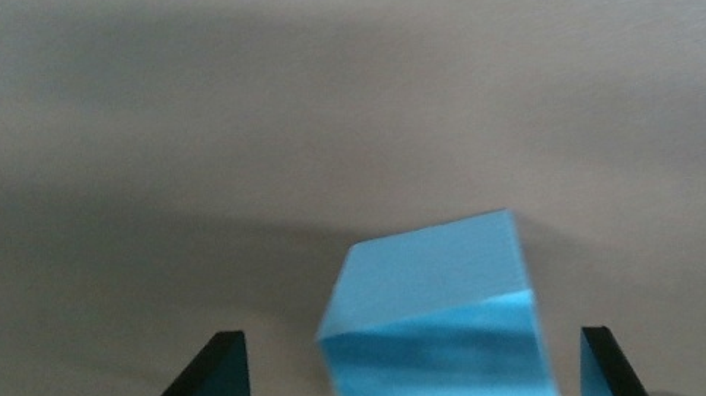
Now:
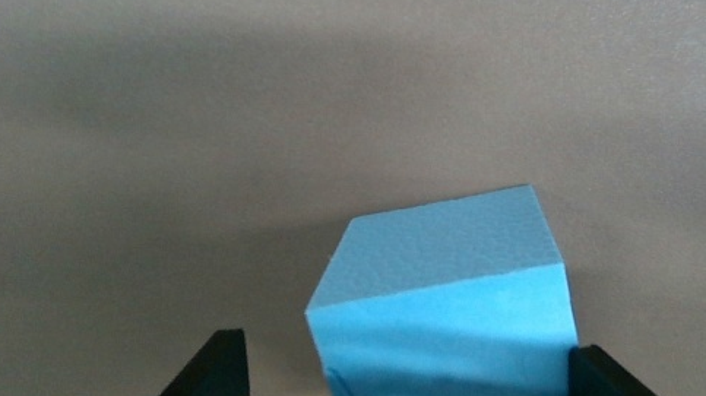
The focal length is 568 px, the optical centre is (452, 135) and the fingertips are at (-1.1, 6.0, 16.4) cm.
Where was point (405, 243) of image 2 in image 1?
[399, 270]
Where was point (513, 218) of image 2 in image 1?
[490, 245]
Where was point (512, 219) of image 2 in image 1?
[489, 247]
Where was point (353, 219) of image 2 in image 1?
[354, 245]
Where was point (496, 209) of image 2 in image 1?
[476, 236]
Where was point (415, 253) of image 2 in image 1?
[408, 280]
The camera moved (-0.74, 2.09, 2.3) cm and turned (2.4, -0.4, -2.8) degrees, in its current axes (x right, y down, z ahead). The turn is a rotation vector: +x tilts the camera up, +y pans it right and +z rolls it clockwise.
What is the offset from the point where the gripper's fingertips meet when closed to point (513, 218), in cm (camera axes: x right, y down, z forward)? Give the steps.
Same point in image 1: (490, 245)
Lens distortion: small
With the camera's turn undone = (490, 245) rotated by (-2.4, 0.4, 2.8) degrees = (488, 272)
Shift in y = 272 - 218 = 54 px
Pixels from centre = 272 - 135 = 137 px
Depth = (focal length * move down - pixels from centre * move ahead) / shift = (568 * 2.09 - 137 * 2.3) / 54 = (1187.12 - 315.1) / 54 = 872.02 / 54 = 16.1 cm
Right of the camera = (x - centre x) * depth / focal length = (513 - 452) * 16.1 / 568 = 1.7 cm
Down from the camera = (y - centre y) * depth / focal length = (218 - 135) * 16.1 / 568 = 2.4 cm
Offset = (right, down, depth) - fingertips = (1.7, 2.4, 16.1) - (-1.1, 6.0, 16.4) = (2.8, -3.6, -0.3) cm
Would closing now pinch that exact spot? no
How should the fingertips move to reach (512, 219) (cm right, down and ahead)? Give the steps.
Same point in image 1: (489, 247)
Lens distortion: small
With the camera's turn undone = (489, 247) rotated by (-2.4, 0.4, 2.8) degrees = (487, 274)
Shift in y = 274 - 219 = 55 px
Pixels from centre = 274 - 135 = 139 px
Depth = (focal length * move down - pixels from centre * move ahead) / shift = (568 * 2.09 - 139 * 2.3) / 55 = (1187.12 - 319.7) / 55 = 867.42 / 55 = 15.8 cm
Right of the camera = (x - centre x) * depth / focal length = (512 - 452) * 15.8 / 568 = 1.7 cm
Down from the camera = (y - centre y) * depth / focal length = (219 - 135) * 15.8 / 568 = 2.3 cm
Offset = (right, down, depth) - fingertips = (1.7, 2.3, 15.8) - (-1.1, 6.0, 16.4) = (2.8, -3.7, -0.6) cm
Would closing now pinch that exact spot? no
